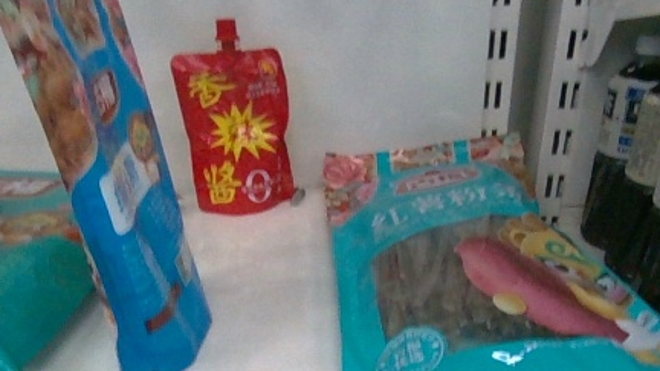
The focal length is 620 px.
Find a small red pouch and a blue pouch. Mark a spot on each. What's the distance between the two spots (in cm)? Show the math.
Small red pouch: pixel (231, 89), depth ≈ 54.7 cm
Blue pouch: pixel (64, 28), depth ≈ 30.1 cm
Difference in the image plane ≈ 5.2 cm
Depth difference = 54.7 − 30.1 = 24.6 cm
Straight-line distance = √(difference in the image plane² + depth difference²) = √(5.2² + 24.6²) = 25.1 cm
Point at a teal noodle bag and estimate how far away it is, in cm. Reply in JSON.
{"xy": [489, 333], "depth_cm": 35.0}
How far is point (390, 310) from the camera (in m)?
0.399
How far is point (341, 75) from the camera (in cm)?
59.3
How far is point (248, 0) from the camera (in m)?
0.551
